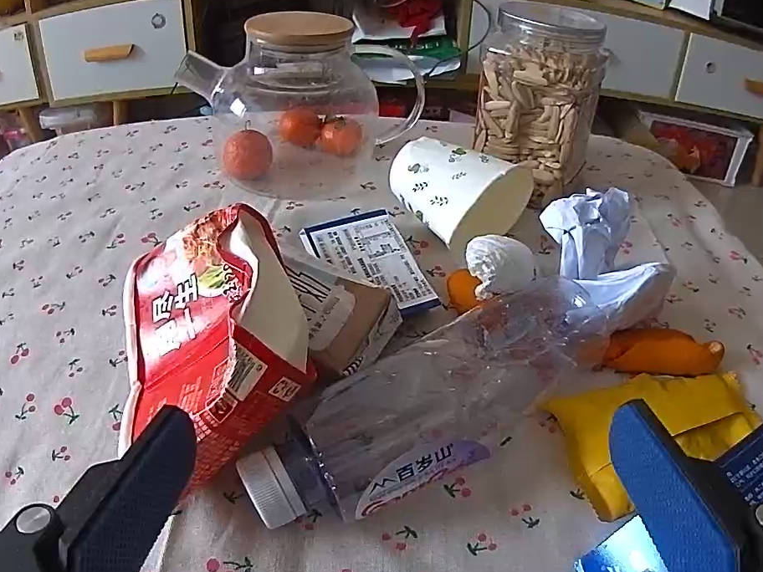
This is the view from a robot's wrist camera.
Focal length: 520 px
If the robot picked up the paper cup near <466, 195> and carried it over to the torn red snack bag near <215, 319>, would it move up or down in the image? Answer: Down.
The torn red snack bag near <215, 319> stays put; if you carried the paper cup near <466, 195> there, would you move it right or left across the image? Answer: Left.
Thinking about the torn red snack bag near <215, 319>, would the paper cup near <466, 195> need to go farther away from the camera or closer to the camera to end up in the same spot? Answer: Closer.
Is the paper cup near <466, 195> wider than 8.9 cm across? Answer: Nope.
